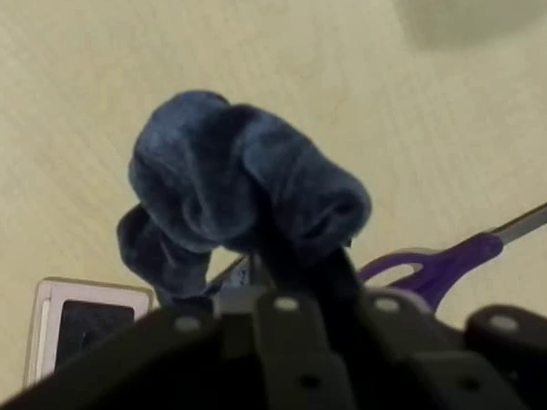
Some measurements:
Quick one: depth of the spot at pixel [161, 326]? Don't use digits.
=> Five inches.
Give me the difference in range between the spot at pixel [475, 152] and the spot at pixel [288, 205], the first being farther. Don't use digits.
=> Fourteen inches.
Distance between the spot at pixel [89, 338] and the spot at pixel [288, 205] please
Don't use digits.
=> Fifteen inches.
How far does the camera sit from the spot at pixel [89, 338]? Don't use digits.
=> Twenty inches.
